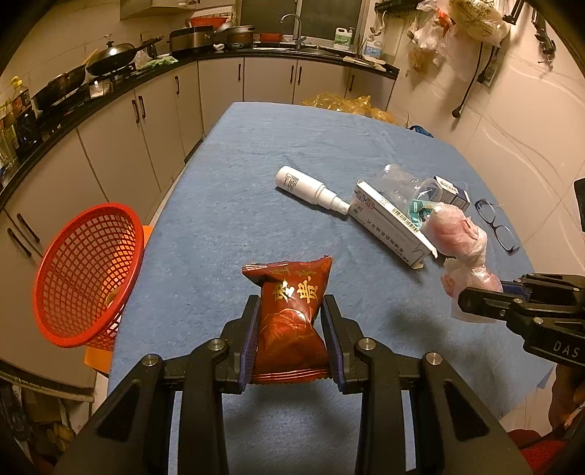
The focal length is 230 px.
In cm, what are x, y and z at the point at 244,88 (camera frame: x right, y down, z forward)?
(-34.7, -113.2, 134.4)

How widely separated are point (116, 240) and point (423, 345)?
433mm

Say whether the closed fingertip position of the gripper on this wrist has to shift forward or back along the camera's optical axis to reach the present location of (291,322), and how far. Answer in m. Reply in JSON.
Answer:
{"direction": "back", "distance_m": 0.034}

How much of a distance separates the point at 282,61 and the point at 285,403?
1708 mm

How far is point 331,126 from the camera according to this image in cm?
45.1

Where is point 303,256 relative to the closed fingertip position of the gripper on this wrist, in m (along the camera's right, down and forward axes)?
(0.013, -0.021, 0.102)

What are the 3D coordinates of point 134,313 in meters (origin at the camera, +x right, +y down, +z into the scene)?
(-0.148, 0.067, 0.168)

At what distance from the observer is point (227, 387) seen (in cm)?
6.5

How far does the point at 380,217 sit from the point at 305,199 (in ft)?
0.311

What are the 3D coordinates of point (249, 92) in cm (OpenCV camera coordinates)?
(-31.0, -111.0, 136.4)

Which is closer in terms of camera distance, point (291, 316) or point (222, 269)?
point (291, 316)

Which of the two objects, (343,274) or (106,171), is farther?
(106,171)

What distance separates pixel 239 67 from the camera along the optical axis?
119.6cm

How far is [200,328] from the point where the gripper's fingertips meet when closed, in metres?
0.097

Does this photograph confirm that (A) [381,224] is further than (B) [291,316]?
Yes

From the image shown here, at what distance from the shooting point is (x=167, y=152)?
3.833ft

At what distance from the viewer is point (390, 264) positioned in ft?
0.785

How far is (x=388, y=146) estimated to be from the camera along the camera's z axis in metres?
0.432

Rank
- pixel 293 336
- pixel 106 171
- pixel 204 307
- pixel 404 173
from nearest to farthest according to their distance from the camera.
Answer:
pixel 293 336 < pixel 204 307 < pixel 404 173 < pixel 106 171

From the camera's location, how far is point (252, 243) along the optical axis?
23.5cm

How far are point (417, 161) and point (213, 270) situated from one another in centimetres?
45.7

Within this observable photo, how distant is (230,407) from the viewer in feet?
0.448

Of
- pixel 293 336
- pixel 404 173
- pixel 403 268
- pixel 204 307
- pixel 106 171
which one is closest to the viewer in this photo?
pixel 293 336

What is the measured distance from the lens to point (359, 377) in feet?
0.211

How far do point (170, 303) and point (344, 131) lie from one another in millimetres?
461

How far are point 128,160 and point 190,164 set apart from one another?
83.5 centimetres

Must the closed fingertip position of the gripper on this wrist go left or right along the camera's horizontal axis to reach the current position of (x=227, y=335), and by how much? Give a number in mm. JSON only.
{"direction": "left", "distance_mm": 26}
